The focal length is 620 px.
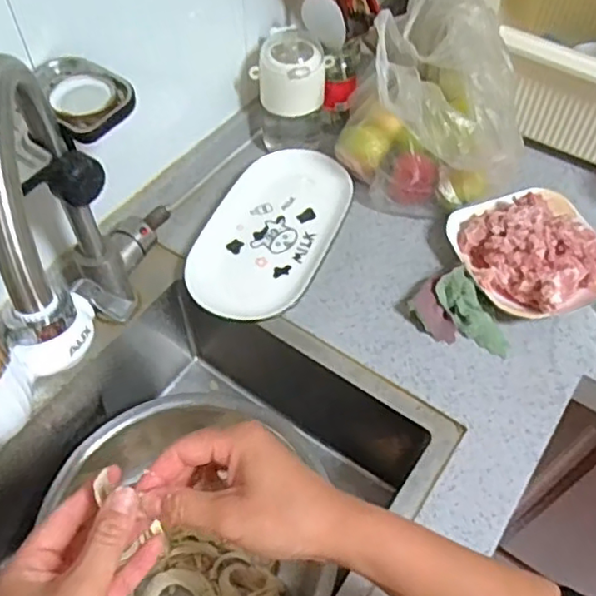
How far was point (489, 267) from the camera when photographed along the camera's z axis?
0.72 metres

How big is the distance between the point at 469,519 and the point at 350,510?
0.28 meters

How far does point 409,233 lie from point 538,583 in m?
0.51

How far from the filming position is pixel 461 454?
2.033 ft

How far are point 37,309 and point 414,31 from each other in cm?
63.2

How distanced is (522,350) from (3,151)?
552 millimetres

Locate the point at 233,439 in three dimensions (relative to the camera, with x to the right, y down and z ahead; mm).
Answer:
(-40, 87, 378)

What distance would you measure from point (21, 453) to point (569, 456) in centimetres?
66.7

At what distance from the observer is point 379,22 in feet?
2.27

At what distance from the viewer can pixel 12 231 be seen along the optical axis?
1.191 feet

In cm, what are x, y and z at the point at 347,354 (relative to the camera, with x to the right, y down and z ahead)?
(5.5, 6.3, 68.8)

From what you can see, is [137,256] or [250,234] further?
[250,234]

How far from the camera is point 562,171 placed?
2.805 feet

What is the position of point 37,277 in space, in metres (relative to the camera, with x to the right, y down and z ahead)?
(-0.159, -0.012, 0.377)

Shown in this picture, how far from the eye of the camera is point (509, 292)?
0.71 meters

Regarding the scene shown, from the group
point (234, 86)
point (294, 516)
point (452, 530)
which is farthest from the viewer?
point (234, 86)

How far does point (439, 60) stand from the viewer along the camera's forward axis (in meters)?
0.72

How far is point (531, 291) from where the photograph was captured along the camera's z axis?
684mm

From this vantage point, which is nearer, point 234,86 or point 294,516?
point 294,516

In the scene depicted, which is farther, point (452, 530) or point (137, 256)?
point (137, 256)

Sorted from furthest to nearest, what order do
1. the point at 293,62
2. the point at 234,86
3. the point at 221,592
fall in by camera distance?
the point at 234,86
the point at 293,62
the point at 221,592

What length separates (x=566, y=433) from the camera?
2.595 feet

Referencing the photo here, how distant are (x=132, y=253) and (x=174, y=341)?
19.8 centimetres
